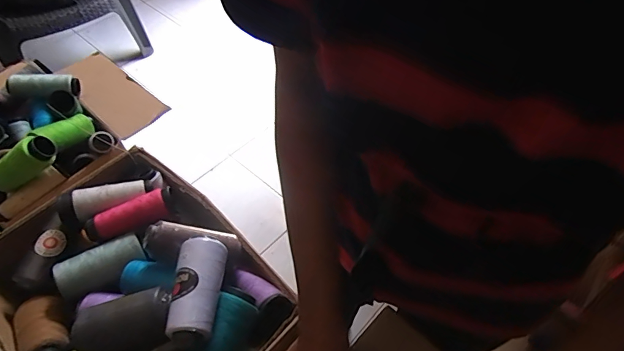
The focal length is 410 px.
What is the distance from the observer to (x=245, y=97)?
7.271 feet

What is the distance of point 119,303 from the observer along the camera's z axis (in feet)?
1.462

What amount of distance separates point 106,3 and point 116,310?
162.5 cm

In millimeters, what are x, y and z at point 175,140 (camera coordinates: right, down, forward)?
(-630, -163, 1909)

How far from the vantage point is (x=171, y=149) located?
1.884 metres

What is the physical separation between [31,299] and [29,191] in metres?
0.210

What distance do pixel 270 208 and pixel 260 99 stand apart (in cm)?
93.6

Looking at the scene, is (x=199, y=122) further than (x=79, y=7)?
Yes

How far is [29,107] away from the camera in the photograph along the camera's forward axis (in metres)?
0.748

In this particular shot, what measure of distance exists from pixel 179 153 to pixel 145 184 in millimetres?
1378

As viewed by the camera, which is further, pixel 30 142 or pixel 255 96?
pixel 255 96

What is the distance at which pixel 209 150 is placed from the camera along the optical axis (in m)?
2.020

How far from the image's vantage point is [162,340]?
1.484 ft

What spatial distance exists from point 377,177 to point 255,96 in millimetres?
1954

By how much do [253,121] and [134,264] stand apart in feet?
5.700

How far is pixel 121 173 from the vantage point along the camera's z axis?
0.633 meters

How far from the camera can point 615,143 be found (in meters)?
0.218

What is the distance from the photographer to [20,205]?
64.8 centimetres

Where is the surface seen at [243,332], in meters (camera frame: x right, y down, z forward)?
(-0.075, 0.173, 0.456)

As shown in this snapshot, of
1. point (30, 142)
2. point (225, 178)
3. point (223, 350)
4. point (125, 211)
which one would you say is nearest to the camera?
point (223, 350)

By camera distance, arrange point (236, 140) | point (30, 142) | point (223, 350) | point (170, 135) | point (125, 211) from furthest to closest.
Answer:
1. point (236, 140)
2. point (170, 135)
3. point (30, 142)
4. point (125, 211)
5. point (223, 350)

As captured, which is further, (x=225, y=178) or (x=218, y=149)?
(x=218, y=149)

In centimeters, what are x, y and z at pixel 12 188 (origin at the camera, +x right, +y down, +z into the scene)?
(-47.5, 2.1, 65.6)
